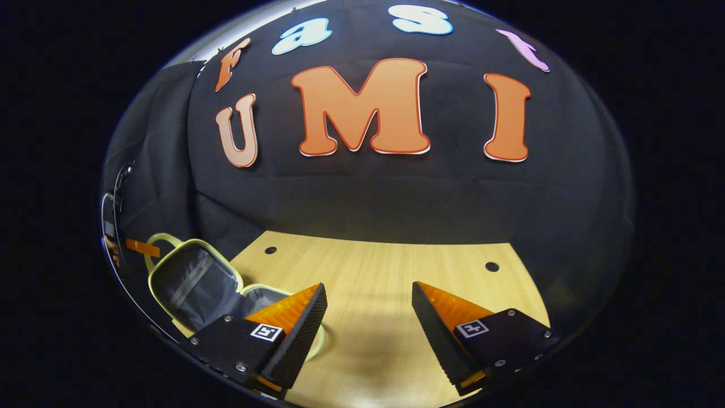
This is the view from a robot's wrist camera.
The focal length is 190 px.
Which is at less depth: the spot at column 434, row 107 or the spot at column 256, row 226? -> Of the spot at column 434, row 107 and the spot at column 256, row 226, the camera is closer to the spot at column 434, row 107.
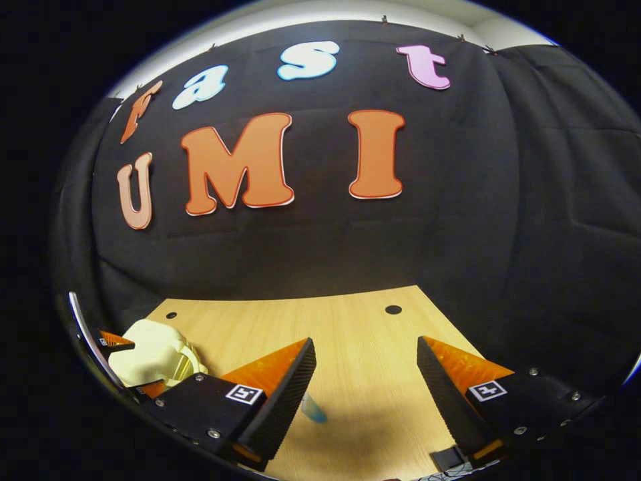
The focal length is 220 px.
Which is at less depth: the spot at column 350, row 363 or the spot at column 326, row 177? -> Of the spot at column 350, row 363 and the spot at column 326, row 177, the camera is closer to the spot at column 350, row 363.
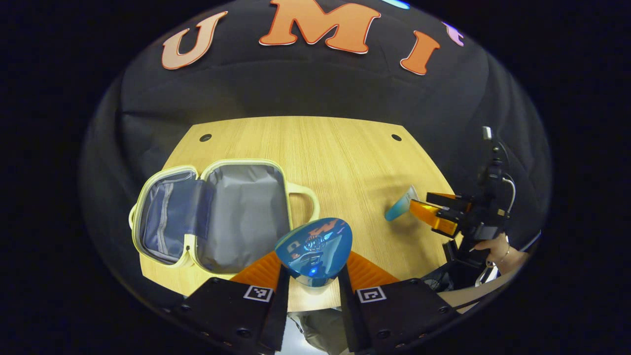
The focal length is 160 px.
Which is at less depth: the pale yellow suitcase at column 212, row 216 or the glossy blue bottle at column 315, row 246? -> Of the pale yellow suitcase at column 212, row 216 and the glossy blue bottle at column 315, row 246, the camera is closer to the glossy blue bottle.
